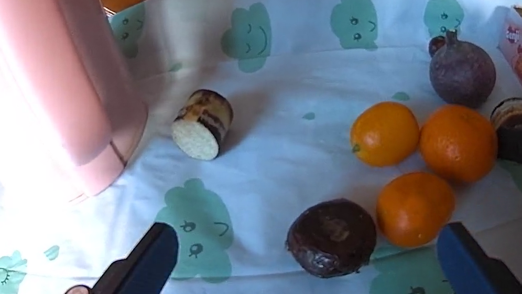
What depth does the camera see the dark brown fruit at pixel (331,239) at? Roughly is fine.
The dark brown fruit at pixel (331,239) sits about 5 inches away.

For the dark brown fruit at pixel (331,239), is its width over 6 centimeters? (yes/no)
no

